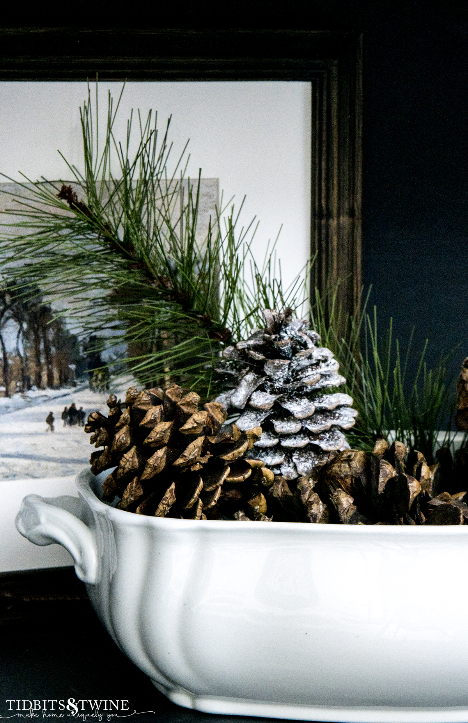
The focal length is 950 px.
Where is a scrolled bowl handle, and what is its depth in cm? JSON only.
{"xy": [60, 531], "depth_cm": 43.7}
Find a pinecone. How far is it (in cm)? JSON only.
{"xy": [177, 457], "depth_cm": 42.2}
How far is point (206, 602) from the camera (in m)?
0.40
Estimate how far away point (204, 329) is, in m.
0.54
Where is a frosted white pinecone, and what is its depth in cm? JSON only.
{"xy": [287, 395], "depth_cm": 48.0}
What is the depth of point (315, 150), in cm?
57.6
